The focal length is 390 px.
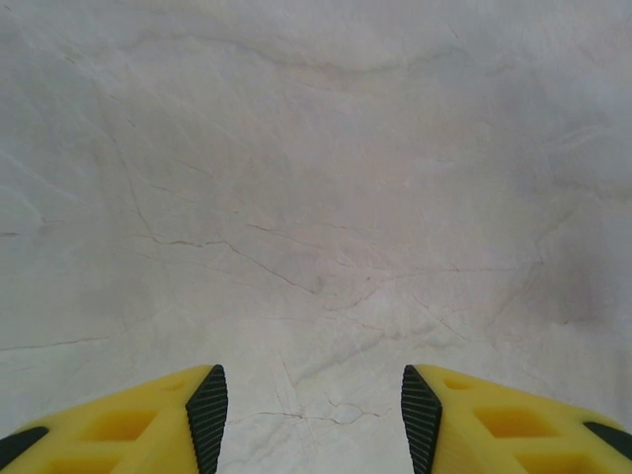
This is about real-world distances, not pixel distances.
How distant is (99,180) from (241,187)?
0.07m

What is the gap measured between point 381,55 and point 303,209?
13.4cm

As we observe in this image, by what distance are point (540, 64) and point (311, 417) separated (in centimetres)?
37.0

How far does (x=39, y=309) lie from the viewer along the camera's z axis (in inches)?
6.58

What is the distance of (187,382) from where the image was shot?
0.08 metres

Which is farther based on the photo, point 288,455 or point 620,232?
point 620,232

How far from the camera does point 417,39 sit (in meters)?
0.29

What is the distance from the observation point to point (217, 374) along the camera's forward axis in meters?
0.09

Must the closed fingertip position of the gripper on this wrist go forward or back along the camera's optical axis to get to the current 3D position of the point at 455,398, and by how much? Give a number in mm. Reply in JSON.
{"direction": "back", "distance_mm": 23}

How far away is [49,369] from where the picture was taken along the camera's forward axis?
0.17 m

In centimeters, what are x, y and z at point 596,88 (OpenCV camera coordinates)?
(29.8, -15.6, 39.9)

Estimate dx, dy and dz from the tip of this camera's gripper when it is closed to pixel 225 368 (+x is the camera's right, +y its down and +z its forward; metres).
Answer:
(-0.044, 0.031, 0.104)

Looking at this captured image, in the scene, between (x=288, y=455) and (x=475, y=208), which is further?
(x=475, y=208)

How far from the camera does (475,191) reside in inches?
11.66

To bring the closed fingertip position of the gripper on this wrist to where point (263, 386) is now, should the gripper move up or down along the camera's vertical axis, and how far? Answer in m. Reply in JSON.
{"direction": "down", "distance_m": 0.043}

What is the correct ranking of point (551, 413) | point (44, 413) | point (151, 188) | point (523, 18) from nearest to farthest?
1. point (551, 413)
2. point (44, 413)
3. point (151, 188)
4. point (523, 18)

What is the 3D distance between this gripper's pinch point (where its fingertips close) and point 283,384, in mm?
125

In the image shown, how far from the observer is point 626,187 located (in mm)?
395

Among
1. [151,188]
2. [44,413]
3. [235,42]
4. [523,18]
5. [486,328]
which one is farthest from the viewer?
[523,18]

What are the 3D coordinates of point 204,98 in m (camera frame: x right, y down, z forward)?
(-0.058, -0.078, 0.214)

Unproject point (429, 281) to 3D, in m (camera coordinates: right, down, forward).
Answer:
(0.081, 0.030, 0.263)

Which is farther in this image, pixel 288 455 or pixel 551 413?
pixel 288 455

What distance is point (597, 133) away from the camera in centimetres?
38.7

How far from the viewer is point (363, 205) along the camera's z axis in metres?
0.25

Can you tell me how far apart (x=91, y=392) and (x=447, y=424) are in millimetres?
165

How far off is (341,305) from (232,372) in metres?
0.07

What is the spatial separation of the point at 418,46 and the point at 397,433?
0.892ft
